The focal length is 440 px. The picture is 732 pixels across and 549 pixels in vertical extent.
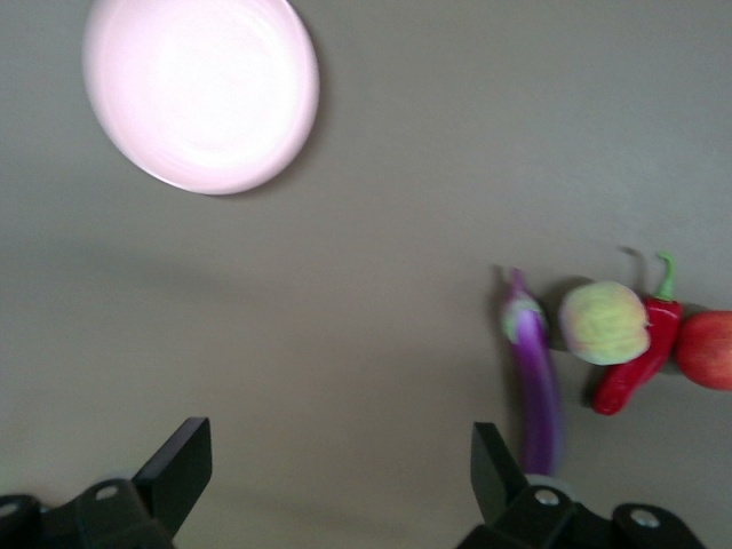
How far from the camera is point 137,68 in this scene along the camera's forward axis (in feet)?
1.315

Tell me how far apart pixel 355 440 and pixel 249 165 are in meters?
0.310

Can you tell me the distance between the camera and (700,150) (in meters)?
0.412

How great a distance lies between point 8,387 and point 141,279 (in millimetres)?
205

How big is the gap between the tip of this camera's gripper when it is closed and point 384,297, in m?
0.294

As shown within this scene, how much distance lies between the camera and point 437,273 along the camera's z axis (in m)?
0.448

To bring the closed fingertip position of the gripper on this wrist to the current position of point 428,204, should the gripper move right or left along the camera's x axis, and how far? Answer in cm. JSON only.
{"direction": "right", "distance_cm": 6.8}

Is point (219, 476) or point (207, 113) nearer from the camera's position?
point (207, 113)

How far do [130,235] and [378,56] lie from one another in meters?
0.299

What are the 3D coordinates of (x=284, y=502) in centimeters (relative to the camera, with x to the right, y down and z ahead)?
(-9.8, 25.7, 50.7)

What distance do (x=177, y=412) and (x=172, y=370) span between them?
5.0 centimetres

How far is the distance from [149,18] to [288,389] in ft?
1.238

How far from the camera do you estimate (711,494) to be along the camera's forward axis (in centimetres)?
49.2

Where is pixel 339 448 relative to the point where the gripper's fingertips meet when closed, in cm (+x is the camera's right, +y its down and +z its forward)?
(-2.4, 12.6, 32.8)

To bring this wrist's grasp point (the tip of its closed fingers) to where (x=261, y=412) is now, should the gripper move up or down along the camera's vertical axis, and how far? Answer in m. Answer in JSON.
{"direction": "down", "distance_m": 0.084}

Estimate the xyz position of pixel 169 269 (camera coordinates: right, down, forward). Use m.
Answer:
(-0.205, -0.010, 0.453)

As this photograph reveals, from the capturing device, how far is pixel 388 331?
462 millimetres

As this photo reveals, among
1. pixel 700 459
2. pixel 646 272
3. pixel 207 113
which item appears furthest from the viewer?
pixel 700 459

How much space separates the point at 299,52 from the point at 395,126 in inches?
4.20

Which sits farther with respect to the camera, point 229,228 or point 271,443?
point 271,443

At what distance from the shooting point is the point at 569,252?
43.9 centimetres

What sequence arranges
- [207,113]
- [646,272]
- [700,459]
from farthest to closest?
1. [700,459]
2. [646,272]
3. [207,113]

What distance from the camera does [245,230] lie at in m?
0.442

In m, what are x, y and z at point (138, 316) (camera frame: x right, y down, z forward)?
(-0.243, 0.039, 0.465)

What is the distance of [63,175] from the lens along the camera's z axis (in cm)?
43.6

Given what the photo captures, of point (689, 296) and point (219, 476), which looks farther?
point (219, 476)

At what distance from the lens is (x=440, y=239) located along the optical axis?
0.440 m
